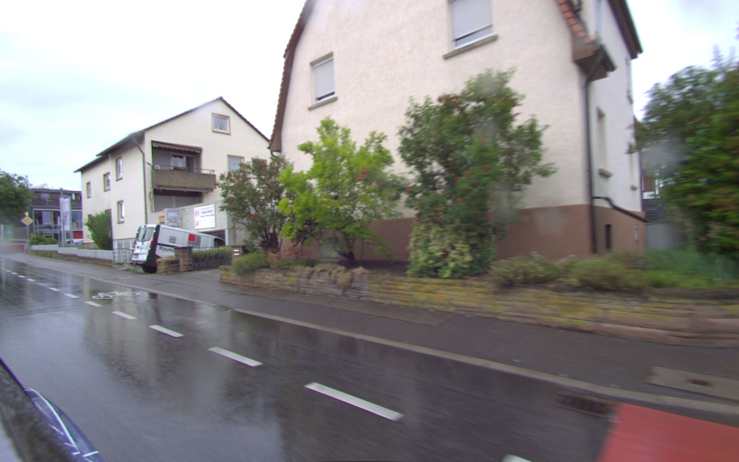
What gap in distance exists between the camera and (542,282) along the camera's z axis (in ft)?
17.9

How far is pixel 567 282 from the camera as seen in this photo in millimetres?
5295

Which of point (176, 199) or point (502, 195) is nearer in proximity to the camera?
point (502, 195)

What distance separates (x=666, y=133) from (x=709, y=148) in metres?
0.80

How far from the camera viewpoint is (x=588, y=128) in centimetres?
716

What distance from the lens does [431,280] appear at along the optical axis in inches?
257

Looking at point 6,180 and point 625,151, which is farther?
point 6,180

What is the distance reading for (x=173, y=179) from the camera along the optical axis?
74.7 ft

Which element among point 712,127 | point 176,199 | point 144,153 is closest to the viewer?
point 712,127

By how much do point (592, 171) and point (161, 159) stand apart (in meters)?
24.2

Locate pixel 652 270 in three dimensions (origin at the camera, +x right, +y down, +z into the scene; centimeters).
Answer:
(365, 51, 485)

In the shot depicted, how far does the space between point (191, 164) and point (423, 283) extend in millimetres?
24540

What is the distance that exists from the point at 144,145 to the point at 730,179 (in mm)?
25127

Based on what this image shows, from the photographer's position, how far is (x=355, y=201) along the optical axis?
8.05m

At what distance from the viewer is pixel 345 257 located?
9207 mm

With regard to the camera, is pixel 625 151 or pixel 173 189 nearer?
pixel 625 151

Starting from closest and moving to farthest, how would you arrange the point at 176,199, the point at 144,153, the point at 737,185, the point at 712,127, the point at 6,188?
1. the point at 737,185
2. the point at 712,127
3. the point at 144,153
4. the point at 176,199
5. the point at 6,188

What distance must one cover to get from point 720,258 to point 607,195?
2069mm

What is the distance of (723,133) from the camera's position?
5266 millimetres

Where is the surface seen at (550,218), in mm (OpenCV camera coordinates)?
(3604, -203, 7400)

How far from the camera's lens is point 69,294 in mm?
10097

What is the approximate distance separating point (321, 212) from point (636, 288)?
17.6 feet

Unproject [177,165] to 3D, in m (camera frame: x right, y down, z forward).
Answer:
(-12.35, -4.15, 25.45)
